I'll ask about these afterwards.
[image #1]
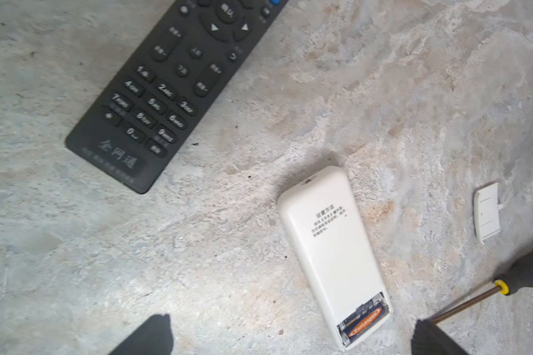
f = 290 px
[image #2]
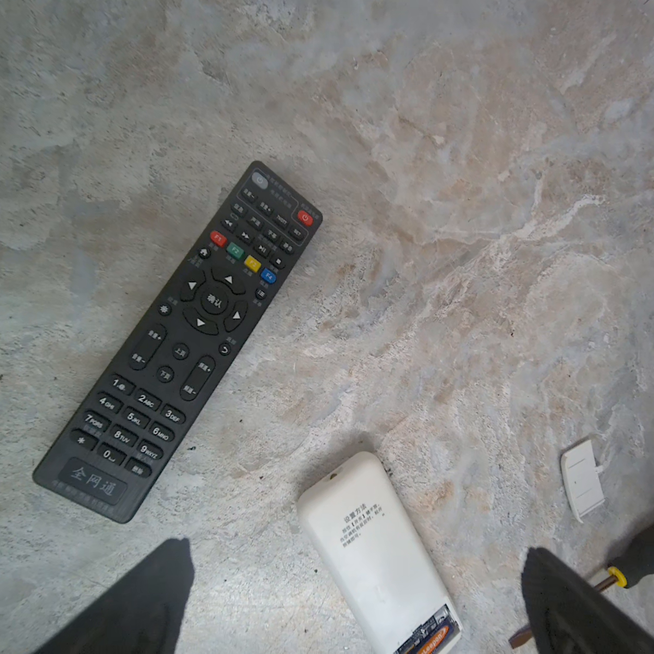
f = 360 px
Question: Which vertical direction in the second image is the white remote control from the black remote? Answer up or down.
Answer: Down

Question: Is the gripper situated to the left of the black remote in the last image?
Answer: No

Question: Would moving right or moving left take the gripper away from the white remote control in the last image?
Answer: Left

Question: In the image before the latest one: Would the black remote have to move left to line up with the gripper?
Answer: No

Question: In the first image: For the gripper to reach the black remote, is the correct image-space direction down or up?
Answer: Up

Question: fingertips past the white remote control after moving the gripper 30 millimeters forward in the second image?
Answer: No

